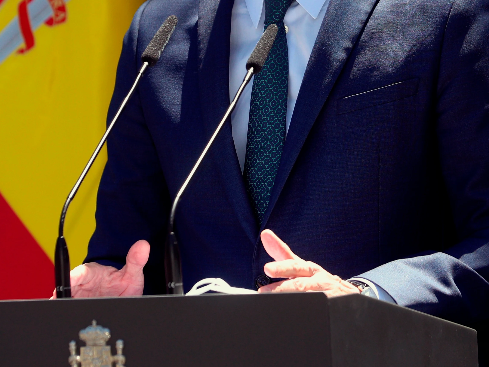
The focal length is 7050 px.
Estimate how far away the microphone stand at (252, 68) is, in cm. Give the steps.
Edges: (270, 24), (171, 295)
True span ~ 30.5 cm
Span in pixels = sqrt((270 - 171)**2 + (295 - 24)**2) = 289 px
Distance = focal length * true span / span in pixels = 7050 * 30.5 / 289 = 744.0 cm
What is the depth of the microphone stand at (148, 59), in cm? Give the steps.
Edges: (170, 16), (60, 297)
True span ~ 32.0 cm
Span in pixels = sqrt((170 - 60)**2 + (297 - 16)**2) = 302 px
Distance = focal length * true span / span in pixels = 7050 * 32.0 / 302 = 747.0 cm
